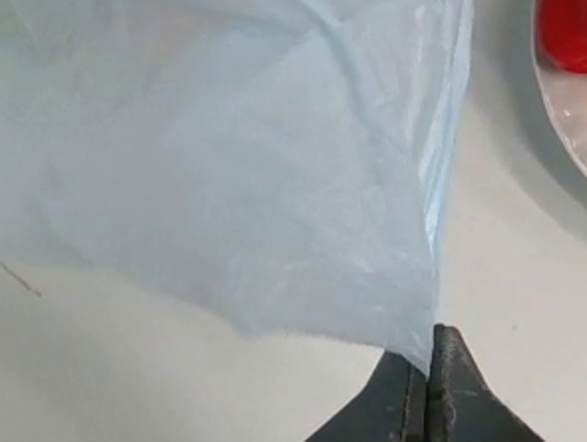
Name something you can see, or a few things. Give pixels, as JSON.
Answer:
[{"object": "bag", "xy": [152, 110]}]

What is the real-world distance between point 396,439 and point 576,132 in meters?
0.287

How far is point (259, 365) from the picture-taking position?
0.387m

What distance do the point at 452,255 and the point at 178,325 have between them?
138 millimetres

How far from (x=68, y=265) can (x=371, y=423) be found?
0.318 meters

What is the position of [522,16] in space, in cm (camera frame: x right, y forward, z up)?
(11.6, 38.5, 10.5)

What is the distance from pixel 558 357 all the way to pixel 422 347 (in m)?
0.274

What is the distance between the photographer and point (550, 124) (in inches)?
14.98

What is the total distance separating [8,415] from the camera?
39.5 centimetres

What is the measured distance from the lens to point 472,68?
15.11 inches

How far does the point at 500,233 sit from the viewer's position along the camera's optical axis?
1.249ft

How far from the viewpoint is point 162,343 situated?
1.283ft

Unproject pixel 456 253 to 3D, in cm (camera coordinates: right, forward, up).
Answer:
(8.2, 38.2, -1.5)

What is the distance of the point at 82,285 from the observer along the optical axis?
394 mm

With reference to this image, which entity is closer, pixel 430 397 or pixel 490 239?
pixel 430 397

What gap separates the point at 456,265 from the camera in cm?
38.2
